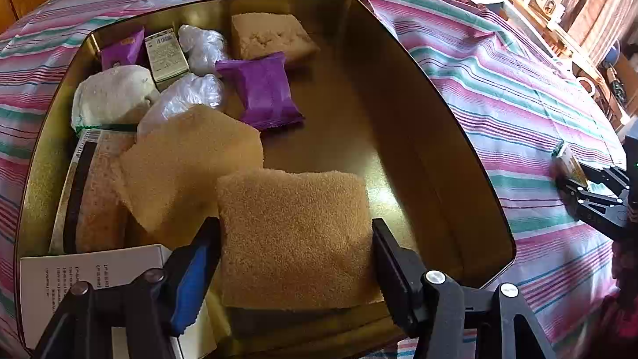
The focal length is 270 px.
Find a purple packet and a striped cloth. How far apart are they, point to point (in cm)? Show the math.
Purple packet: pixel (262, 81), depth ≈ 18.2 cm
Striped cloth: pixel (511, 99), depth ≈ 28.3 cm
Difference in the image plane ≈ 32.8 cm
Depth difference = 28.3 − 18.2 = 10.1 cm
Total distance = √(difference in the image plane² + depth difference²) = √(32.8² + 10.1²) = 34.3 cm
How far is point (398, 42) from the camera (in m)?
0.196
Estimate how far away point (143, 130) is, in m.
0.154
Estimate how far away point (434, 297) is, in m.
0.062
